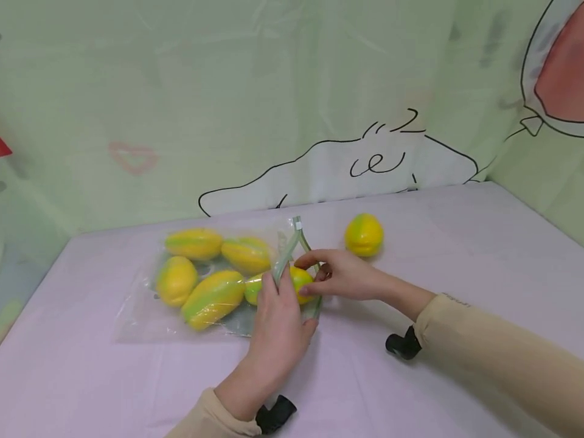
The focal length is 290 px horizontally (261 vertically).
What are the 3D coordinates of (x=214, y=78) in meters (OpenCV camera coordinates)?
(-0.120, -0.238, 0.441)

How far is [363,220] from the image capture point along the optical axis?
1.763 feet

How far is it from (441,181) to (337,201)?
0.251 metres

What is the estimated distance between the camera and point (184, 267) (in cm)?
48.2

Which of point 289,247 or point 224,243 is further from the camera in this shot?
point 224,243

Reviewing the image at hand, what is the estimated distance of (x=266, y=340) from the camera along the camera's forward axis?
0.320m

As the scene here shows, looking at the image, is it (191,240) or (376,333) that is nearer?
(376,333)

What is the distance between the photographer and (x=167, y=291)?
451 mm

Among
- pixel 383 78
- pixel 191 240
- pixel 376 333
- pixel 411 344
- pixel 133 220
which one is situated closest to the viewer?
pixel 411 344

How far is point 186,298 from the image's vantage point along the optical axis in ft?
1.472

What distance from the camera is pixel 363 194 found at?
0.687 metres

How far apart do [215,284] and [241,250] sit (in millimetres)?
85

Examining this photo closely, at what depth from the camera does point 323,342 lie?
0.421 meters

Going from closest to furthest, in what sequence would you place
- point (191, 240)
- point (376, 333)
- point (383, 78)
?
point (376, 333) → point (383, 78) → point (191, 240)

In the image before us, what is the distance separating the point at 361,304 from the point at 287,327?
170mm

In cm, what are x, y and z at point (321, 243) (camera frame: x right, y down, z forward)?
(7.0, 6.6, 69.2)

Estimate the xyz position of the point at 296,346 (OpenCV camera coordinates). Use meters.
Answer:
(0.005, 0.159, 0.327)

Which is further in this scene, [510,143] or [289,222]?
[510,143]

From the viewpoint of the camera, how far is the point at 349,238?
0.519 metres

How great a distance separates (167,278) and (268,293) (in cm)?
19.5

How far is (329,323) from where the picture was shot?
44.2 cm

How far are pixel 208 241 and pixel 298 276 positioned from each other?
187 mm

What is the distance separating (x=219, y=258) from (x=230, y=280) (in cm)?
9.0
